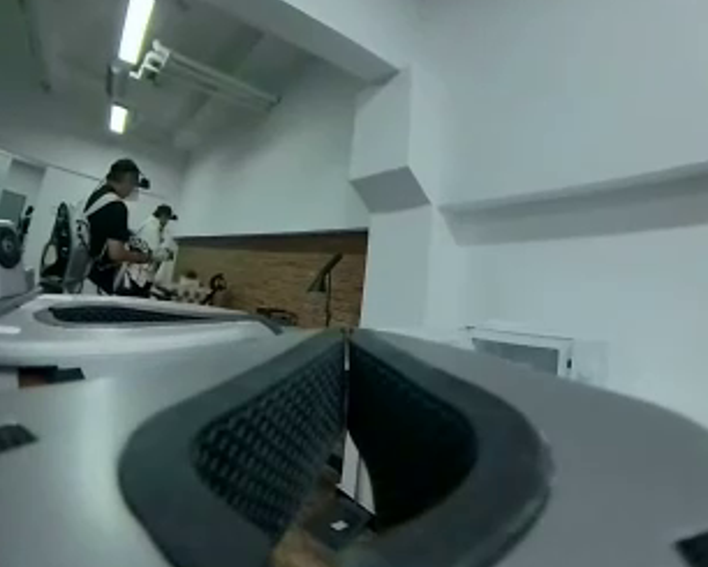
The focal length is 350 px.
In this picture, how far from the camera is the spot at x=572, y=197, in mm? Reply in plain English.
The distance between the lens and the spot at x=572, y=197 is 1164 mm.
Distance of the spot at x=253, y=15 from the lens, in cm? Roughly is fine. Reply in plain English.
The camera is separated from the spot at x=253, y=15 by 111 cm.
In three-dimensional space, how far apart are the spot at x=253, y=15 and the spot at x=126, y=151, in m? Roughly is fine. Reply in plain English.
Going straight from the spot at x=253, y=15 to the spot at x=126, y=151 covers 5.45 m.
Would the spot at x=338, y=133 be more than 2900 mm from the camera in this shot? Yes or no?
no
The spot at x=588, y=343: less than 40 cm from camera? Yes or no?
no
